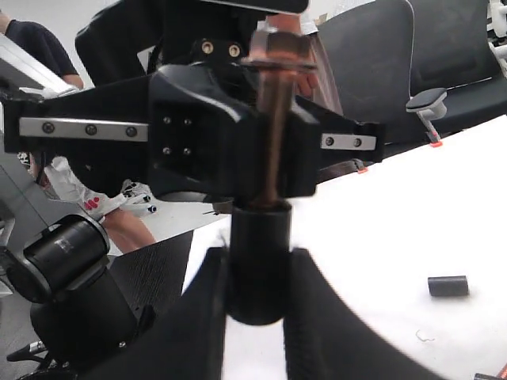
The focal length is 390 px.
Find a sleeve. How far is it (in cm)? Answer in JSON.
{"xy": [258, 256], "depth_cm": 10.1}
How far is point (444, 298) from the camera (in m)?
0.370
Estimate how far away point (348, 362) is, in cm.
6.5
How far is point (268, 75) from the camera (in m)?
0.098
